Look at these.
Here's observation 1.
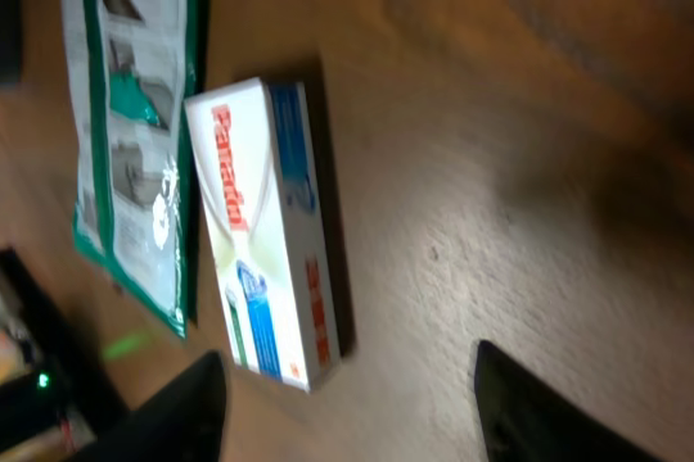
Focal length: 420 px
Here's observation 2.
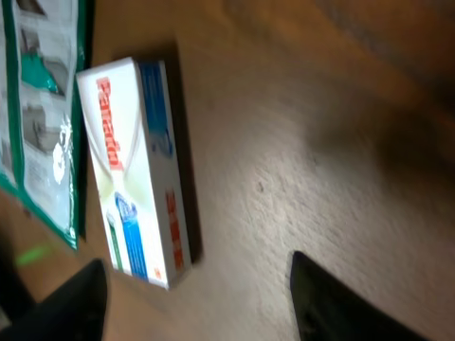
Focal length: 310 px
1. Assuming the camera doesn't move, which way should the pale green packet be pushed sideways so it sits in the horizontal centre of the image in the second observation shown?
right
